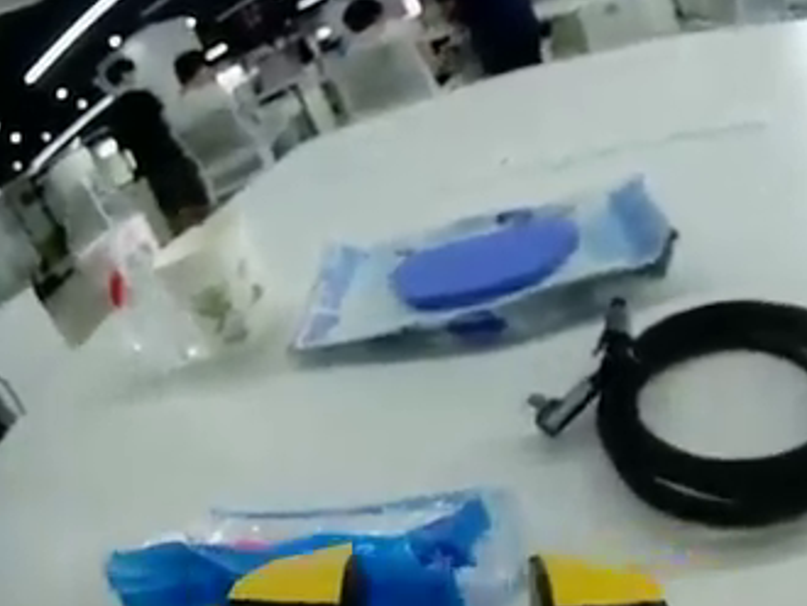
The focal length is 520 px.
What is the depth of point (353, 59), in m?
2.23
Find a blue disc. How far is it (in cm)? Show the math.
Pixel: (456, 277)
Endpoints: (400, 293), (577, 237)
Apparent size = √((577 - 400)² + (293 - 237)²) = 186 px
Physical size ≈ 10.2 cm
Distance = focal length × physical size / apparent size = 520 × 10.2 / 186 = 28.5 cm
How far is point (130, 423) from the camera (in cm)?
30.7
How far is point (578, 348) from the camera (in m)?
0.21
